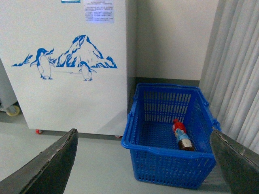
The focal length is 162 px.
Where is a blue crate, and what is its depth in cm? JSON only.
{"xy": [162, 169], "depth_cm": 58.5}
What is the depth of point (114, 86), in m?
0.651
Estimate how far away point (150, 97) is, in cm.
86.3
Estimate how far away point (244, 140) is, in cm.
59.9
